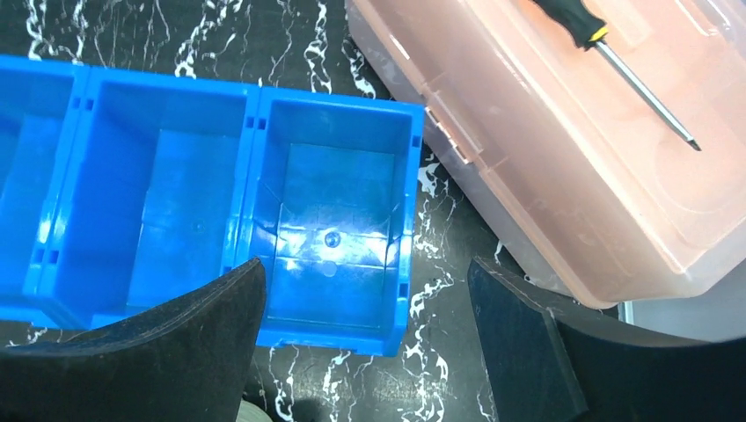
How far laterally do the gripper fingers have to travel to be aligned with the blue bin at x=327, y=223?
Roughly 4.3 cm left.
What forward advance puts the fingertips level with the blue bin at x=327, y=223?
Approx. 19.5 cm.
What lateral offset separates the handle at x=576, y=22 from the gripper's fingertips?
14.9 cm right to line up with the handle at x=576, y=22.
